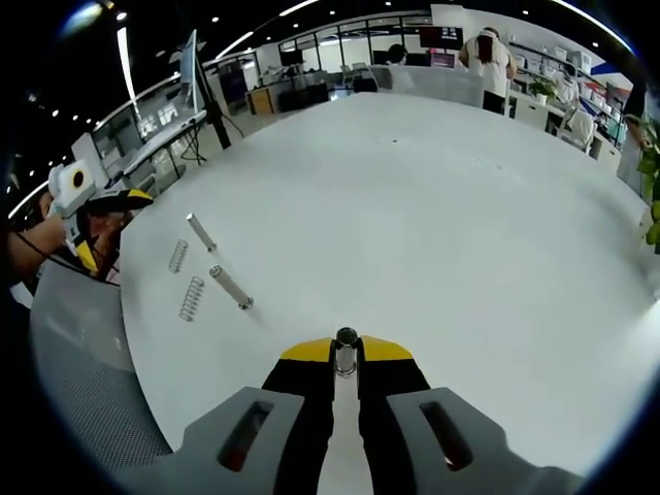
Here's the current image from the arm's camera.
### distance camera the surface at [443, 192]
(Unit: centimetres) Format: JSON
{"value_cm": 28.0}

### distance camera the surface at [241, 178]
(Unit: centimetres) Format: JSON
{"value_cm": 40.2}

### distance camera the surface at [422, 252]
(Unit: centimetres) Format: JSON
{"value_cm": 21.6}

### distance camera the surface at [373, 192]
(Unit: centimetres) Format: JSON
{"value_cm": 29.9}

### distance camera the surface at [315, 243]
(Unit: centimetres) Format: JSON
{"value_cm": 24.6}

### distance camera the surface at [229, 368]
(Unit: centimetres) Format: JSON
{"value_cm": 15.5}

